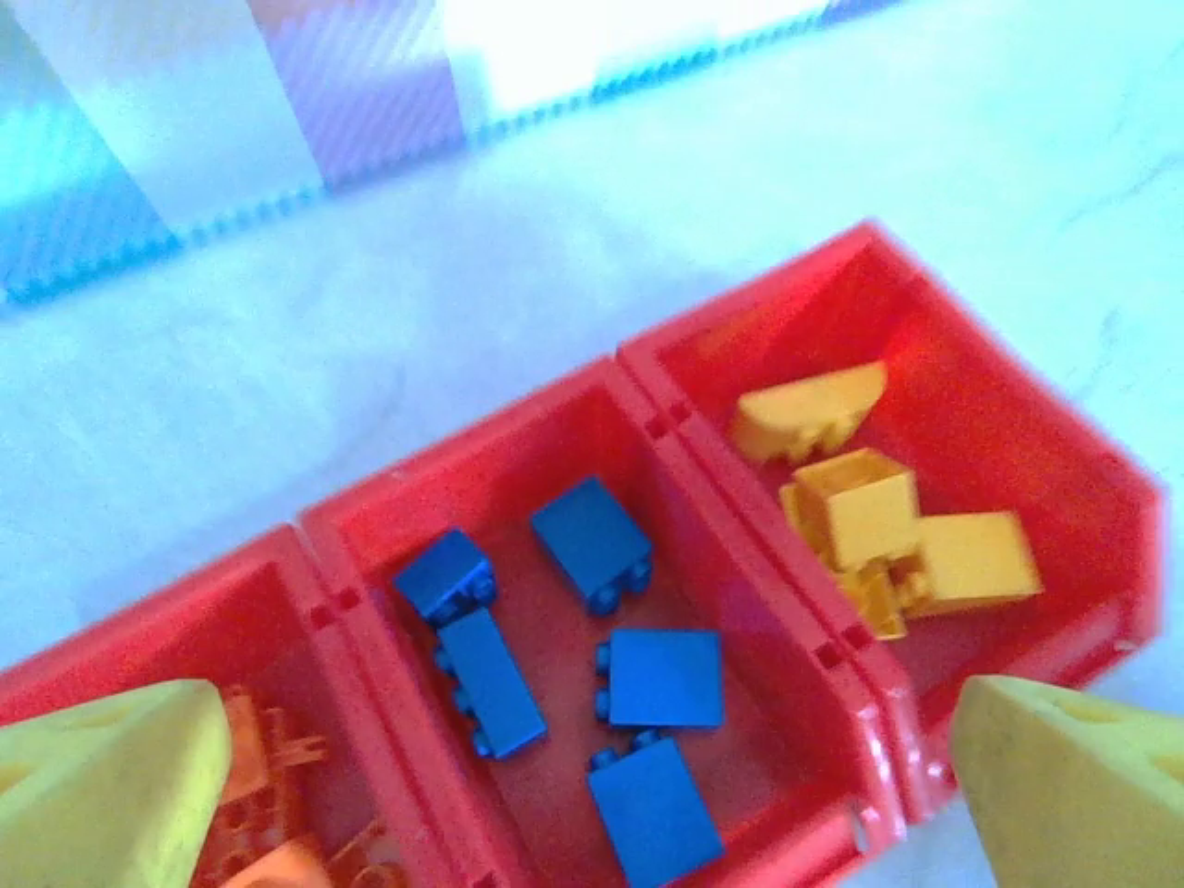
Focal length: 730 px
The blue lego located at (589, 535) sits 10.7 in from the camera.
The yellow lego located at (796, 417) sits 11.6 in from the camera.
The blue brick located at (663, 837) sits 8.9 in from the camera.
A gripper closing on the blue lego located at (589, 535) needs an opening of about 1.3 in.
